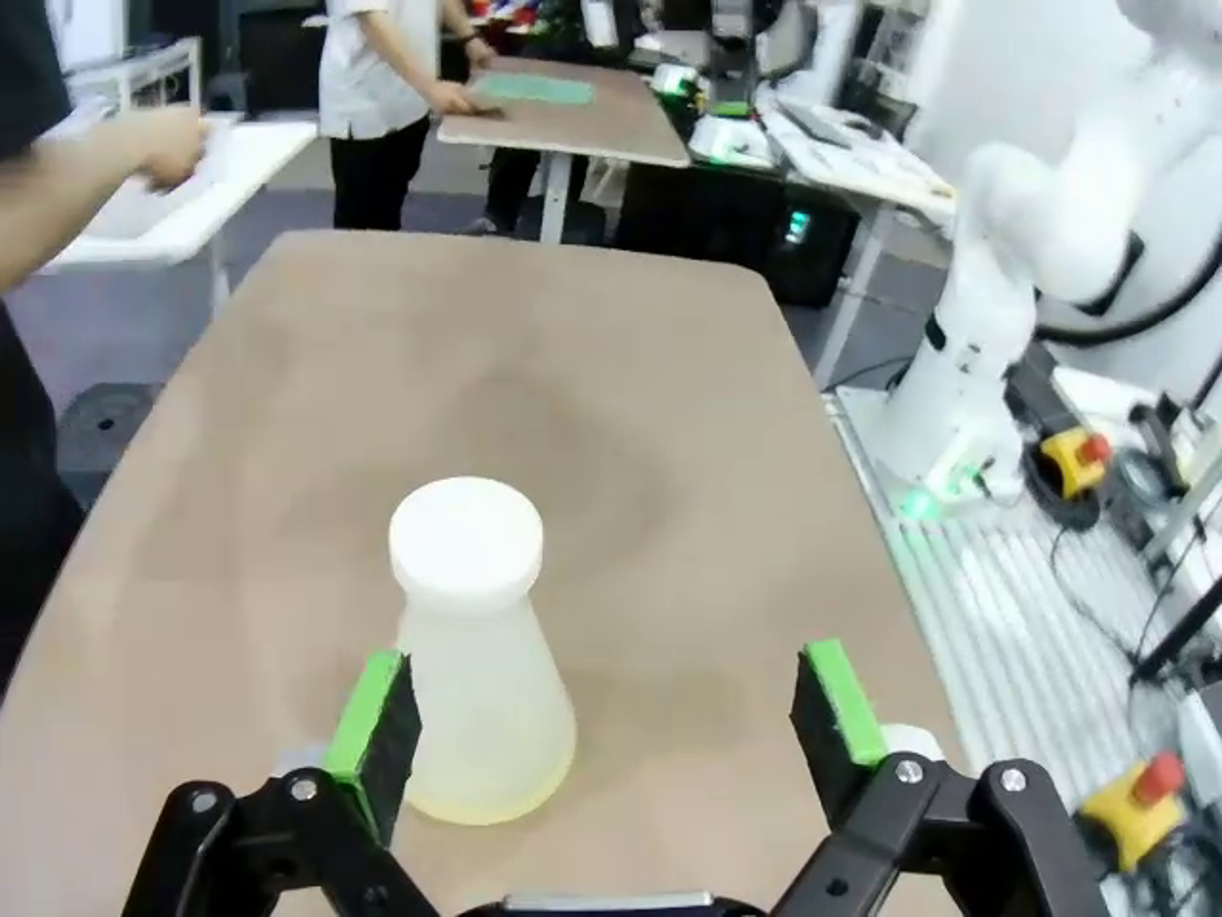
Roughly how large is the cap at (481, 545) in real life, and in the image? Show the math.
Real size ≈ 5.0 cm
Edge pixels: (390, 545), (541, 545)
Size in the image = 541 - 390 = 151 px
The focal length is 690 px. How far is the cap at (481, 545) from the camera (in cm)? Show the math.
Depth = focal length * real size / size in the image = 690 * 5.0 / 151 = 22.8 cm
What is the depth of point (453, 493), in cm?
24.1
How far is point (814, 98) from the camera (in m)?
2.600
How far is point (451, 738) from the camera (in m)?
0.262
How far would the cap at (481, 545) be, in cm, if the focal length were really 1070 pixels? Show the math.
Depth = focal length * real size / size in the image = 1070 * 5.0 / 151 = 35.4 cm
